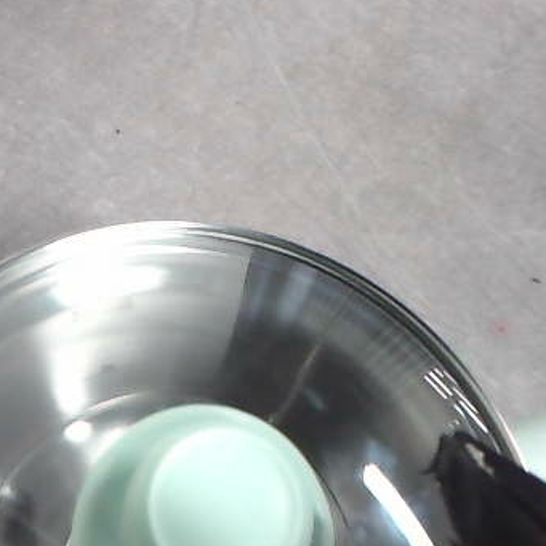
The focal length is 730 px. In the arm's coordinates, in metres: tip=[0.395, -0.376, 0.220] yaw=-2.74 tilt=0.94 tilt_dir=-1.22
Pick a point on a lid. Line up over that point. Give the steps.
Lid: at (101, 330)
Where the gripper would land: (218, 458)
Error right in the image ≈ -0.027 m
Error up in the image ≈ 0.049 m
Image right, in the arm's axes = (cos(yaw), sin(yaw)) = (cos(-2.74), sin(-2.74)) = (-0.920, -0.391)
Image up, in the arm's axes = (-sin(yaw), cos(yaw)) = (0.391, -0.920)
Move = error right × image right + error up × image up = -0.027 × (-0.920, -0.391) + 0.049 × (0.391, -0.920) = (0.044, -0.035) m
Goal = tip + move = (0.395, -0.376) + (0.044, -0.035) = (0.439, -0.411) m
Length of the move = √(0.044² + (-0.035)²) = 0.056 m
Lined up before moving (within 0.02 m)? 0.056 ≥ 0.02, so no
